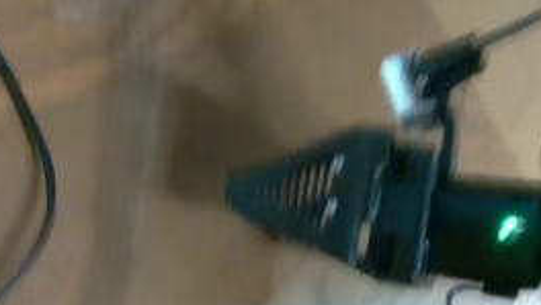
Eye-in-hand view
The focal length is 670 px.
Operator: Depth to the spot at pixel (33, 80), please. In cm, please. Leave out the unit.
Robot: 33.6
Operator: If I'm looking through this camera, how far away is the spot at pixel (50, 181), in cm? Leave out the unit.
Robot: 32.0
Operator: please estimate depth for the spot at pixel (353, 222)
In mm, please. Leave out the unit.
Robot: 305
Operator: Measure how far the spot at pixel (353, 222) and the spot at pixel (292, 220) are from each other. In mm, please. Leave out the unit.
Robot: 32
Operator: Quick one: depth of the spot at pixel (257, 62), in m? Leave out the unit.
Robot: 0.499
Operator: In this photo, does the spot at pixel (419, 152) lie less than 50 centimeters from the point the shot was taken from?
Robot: Yes
